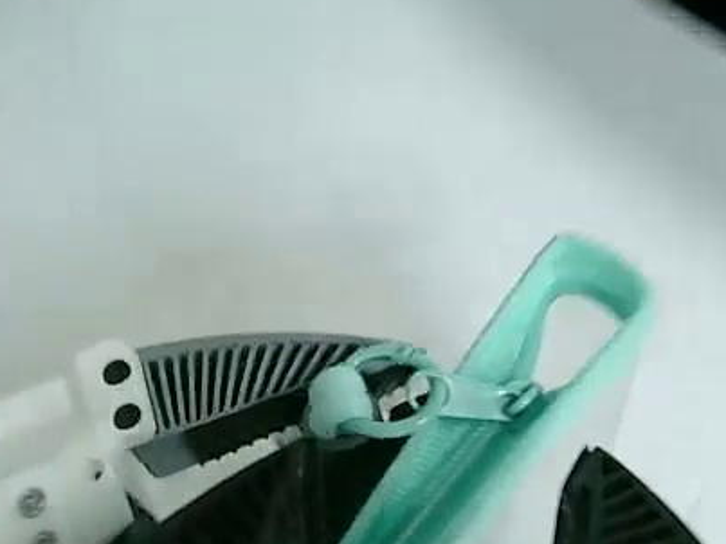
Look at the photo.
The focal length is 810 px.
Which is the closer of the two, the spot at (557, 379) or the spot at (496, 33)? -> spot at (557, 379)
Estimate the distance between the camera and the spot at (346, 433). (in m) -> 0.164
Which lies at a shorter distance from the camera: the spot at (463, 299) or the spot at (121, 114)? -> spot at (463, 299)
From the camera, how far is the spot at (281, 179)? (in m) -> 0.447
